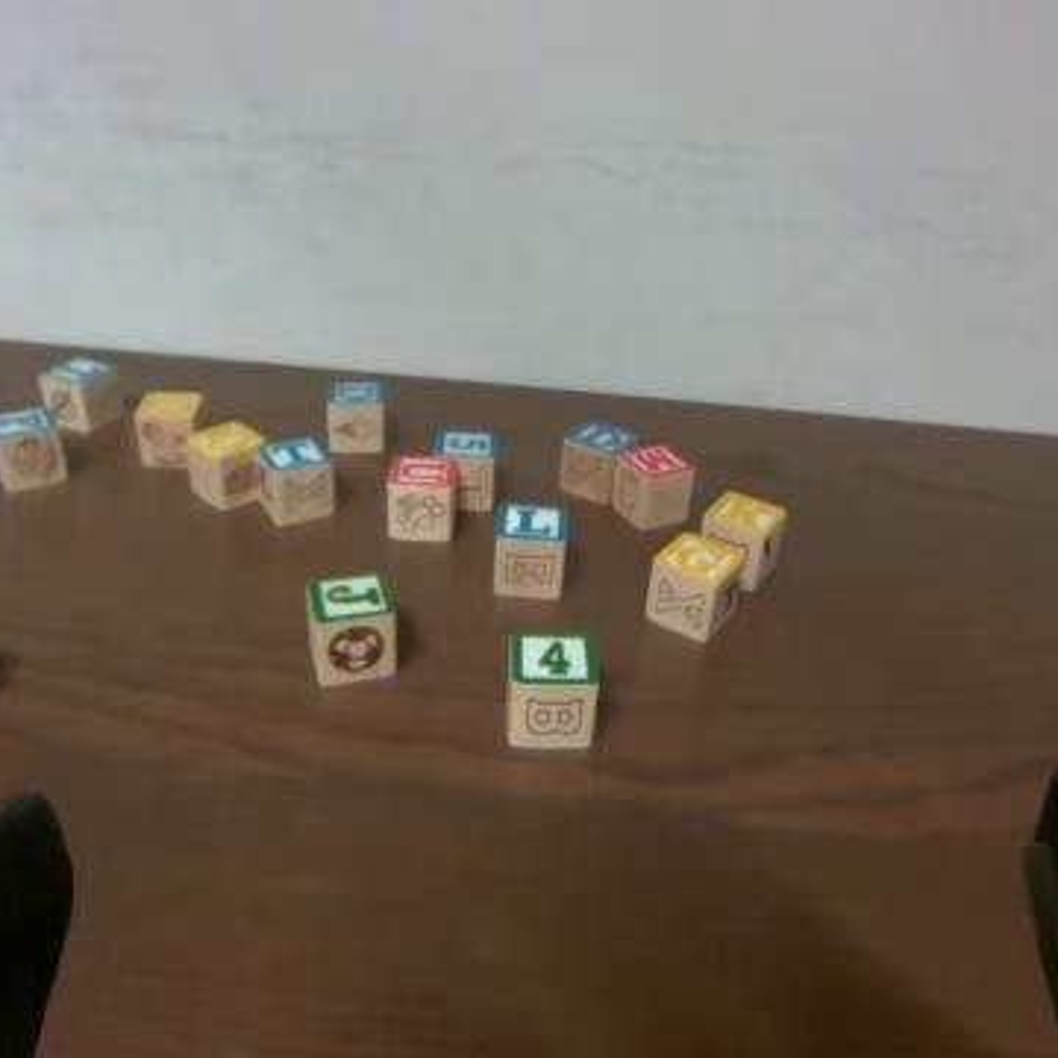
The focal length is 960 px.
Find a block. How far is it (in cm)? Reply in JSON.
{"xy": [348, 601], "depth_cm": 36.0}
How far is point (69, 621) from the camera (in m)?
0.39
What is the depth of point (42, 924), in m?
0.09
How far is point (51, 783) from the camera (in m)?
0.31
